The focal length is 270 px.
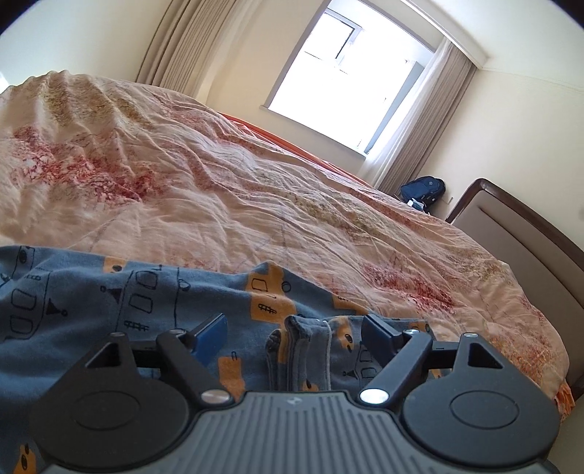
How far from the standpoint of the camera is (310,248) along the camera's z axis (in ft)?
1.134

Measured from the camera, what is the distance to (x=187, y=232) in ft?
0.816

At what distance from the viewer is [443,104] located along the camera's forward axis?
2.402m

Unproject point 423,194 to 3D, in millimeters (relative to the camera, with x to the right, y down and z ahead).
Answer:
(1257, -564, 2391)

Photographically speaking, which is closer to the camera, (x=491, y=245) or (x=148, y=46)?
(x=491, y=245)

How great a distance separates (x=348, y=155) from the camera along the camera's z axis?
9.411ft

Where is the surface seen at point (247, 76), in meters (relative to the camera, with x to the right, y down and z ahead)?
(-0.463, -1.732, 2.220)

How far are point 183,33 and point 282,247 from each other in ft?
8.796

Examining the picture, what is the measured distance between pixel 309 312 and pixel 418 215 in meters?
0.827

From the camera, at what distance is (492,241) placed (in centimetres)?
153.6

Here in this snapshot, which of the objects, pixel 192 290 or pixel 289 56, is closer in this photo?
pixel 192 290

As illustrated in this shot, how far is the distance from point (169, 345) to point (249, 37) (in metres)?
2.882

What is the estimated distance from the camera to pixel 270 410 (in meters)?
0.055

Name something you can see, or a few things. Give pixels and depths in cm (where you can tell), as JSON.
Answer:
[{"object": "bunched hem", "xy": [303, 350], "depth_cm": 16.1}, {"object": "padded brown-framed headboard", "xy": [518, 233], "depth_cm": 135.4}, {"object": "bright window", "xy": [347, 73]}, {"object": "dark blue backpack", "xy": [423, 190], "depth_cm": 243.5}]

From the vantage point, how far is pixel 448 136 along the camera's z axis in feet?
8.181

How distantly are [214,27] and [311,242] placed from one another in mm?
2596

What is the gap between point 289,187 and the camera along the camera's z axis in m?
0.508

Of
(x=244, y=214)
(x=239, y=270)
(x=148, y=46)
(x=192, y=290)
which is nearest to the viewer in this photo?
(x=192, y=290)
